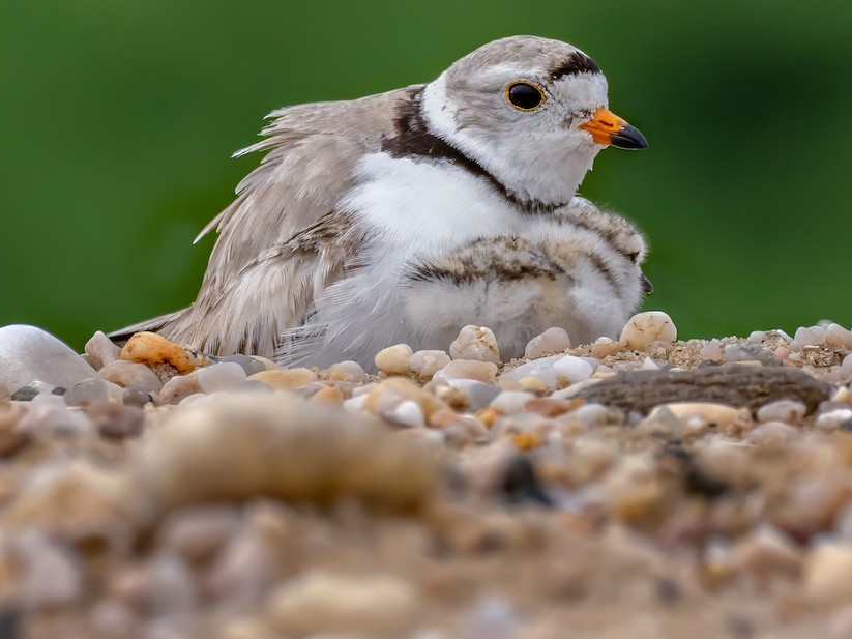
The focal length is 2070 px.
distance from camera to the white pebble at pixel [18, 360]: 450mm.
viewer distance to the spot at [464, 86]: 521mm.
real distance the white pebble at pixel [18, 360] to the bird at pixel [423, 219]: 103mm.
